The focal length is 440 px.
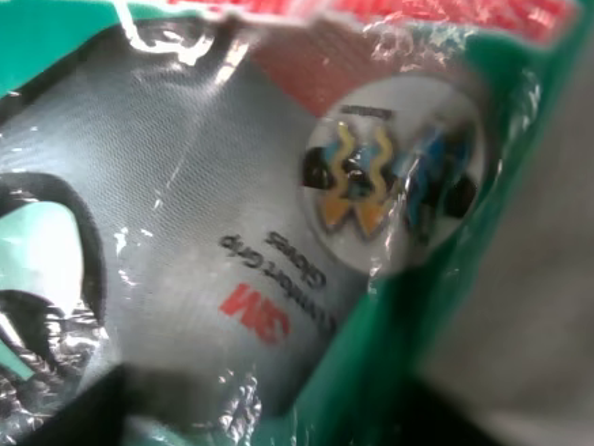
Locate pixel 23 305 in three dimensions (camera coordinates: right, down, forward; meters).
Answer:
(-0.063, 0.019, 0.096)

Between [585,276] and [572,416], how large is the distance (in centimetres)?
3.2

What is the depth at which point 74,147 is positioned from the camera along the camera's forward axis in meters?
0.096

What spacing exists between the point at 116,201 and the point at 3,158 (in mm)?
29

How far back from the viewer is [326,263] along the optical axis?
97 mm

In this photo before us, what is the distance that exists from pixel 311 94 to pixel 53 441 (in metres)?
0.081

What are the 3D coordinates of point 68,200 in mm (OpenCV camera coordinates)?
(-52, -5, 96)

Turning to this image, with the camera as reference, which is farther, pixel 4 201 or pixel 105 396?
pixel 4 201

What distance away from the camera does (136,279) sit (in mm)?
94

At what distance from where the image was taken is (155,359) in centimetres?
9.3

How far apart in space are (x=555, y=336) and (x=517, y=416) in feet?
0.067

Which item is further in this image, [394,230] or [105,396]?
[394,230]

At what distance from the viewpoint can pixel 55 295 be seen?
3.79 inches

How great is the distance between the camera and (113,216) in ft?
0.314

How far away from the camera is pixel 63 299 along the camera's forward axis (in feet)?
0.316

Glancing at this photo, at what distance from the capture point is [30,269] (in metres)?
0.096

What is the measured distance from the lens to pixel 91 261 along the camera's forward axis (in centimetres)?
9.6

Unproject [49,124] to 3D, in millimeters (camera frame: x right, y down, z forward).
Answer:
(-57, -23, 97)

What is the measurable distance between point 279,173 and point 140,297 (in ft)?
0.133

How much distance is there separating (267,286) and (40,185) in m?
0.056
